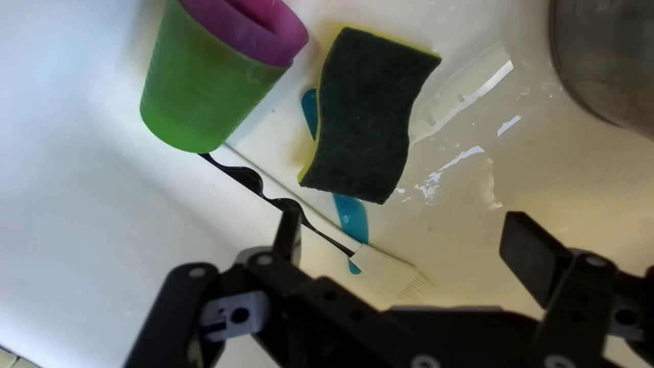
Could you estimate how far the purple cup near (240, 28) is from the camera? 18.6 centimetres
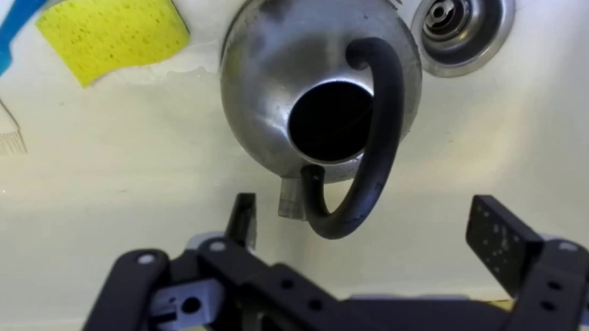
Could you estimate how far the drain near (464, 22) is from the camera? 43.6 centimetres
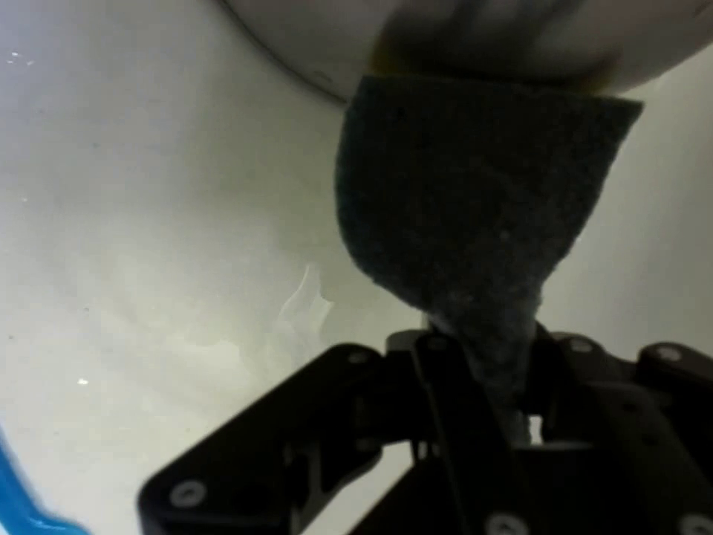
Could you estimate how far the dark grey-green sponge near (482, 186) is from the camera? 12.8 centimetres
